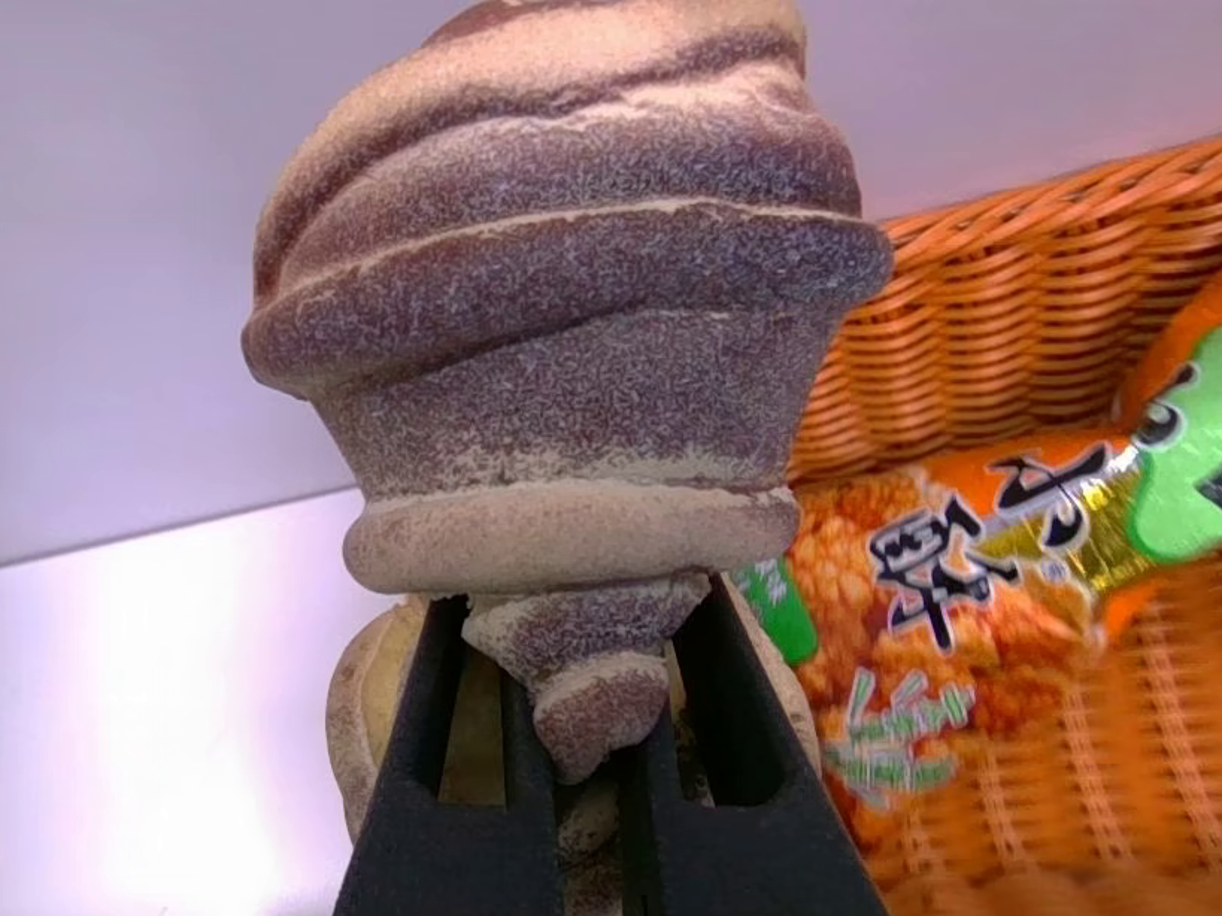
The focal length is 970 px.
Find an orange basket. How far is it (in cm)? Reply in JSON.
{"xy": [1155, 882], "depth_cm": 24.1}
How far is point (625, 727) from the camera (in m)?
0.082
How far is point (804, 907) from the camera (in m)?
0.067
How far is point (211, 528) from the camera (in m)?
0.395
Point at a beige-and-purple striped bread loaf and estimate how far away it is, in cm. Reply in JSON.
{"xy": [570, 255], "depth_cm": 7.4}
